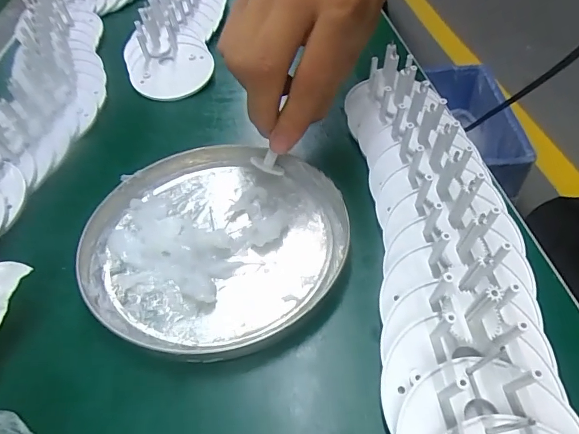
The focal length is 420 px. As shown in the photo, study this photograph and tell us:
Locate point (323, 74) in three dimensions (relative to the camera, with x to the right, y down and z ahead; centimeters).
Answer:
(1.6, -6.9, 20.3)

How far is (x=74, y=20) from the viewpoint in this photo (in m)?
0.372

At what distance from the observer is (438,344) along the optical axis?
6.26 inches

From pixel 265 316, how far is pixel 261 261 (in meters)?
0.031

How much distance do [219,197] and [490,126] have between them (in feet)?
3.632

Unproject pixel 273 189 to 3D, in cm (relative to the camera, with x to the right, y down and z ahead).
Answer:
(-0.9, -1.6, 24.0)

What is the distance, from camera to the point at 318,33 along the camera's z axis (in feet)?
0.635

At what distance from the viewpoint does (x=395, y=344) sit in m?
0.162

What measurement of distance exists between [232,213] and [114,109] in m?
0.137

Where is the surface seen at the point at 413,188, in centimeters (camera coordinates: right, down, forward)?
(6.3, -1.4, 21.6)

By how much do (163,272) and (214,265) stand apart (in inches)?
0.96

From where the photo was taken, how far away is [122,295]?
19.2 cm

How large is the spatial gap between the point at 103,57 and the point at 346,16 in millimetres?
231

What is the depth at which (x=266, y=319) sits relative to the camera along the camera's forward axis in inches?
7.13

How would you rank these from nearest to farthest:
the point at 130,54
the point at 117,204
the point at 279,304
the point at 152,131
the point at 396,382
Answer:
1. the point at 396,382
2. the point at 279,304
3. the point at 117,204
4. the point at 152,131
5. the point at 130,54

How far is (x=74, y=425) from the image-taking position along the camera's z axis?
156 mm

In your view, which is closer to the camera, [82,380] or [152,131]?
[82,380]

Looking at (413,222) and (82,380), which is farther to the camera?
(413,222)

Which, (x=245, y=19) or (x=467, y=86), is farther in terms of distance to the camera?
(x=467, y=86)

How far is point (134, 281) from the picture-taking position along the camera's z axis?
196mm

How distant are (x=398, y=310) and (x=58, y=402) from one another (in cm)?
13.7

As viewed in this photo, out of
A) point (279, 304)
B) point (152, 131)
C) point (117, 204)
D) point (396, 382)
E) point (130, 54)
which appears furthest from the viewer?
point (130, 54)

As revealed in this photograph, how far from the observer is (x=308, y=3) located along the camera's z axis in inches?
7.53
